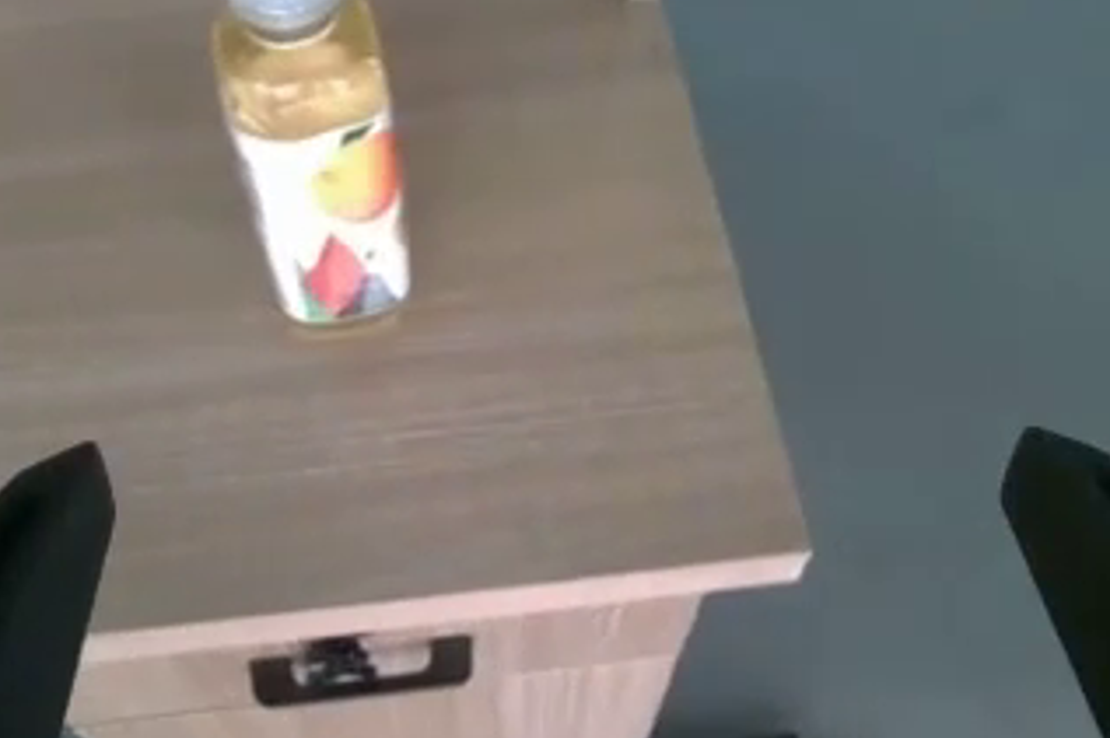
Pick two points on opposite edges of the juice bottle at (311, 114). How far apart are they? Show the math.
Actual size ~ 5.9 cm
Opposite edges: (230, 128), (389, 101)
Size in the image = sqrt((389 - 230)**2 + (128 - 101)**2) = 161 px
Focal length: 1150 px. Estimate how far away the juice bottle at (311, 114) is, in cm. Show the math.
Distance from the camera = focal length * actual size / size in the image = 1150 * 5.9 / 161 = 42.1 cm
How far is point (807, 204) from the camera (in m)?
1.486
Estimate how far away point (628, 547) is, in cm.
47.0
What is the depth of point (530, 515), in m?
0.477
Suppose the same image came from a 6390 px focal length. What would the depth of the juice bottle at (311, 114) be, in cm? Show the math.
Distance from the camera = focal length * actual size / size in the image = 6390 * 5.9 / 161 = 234.2 cm
